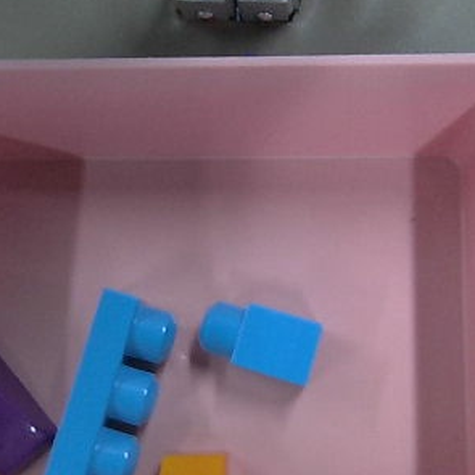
<question>From this photo, how wide is the tiny blue cube near column 268, row 342, in meters? Roughly is fine. Digits only.</question>
<answer>0.03</answer>
<question>Longest side of the tiny blue cube near column 268, row 342 — how long, in meters? Roughly is fine. Digits only.</question>
<answer>0.06</answer>
<question>Where along the depth axis is the tiny blue cube near column 268, row 342, counting from the camera, in meters? Roughly is fine. Digits only.</question>
<answer>0.36</answer>
